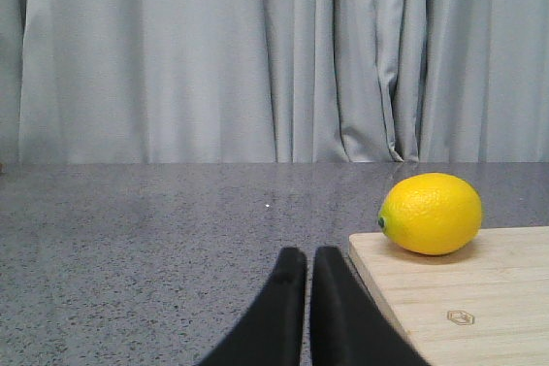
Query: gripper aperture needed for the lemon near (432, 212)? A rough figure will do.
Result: I'd put it at 82 mm.
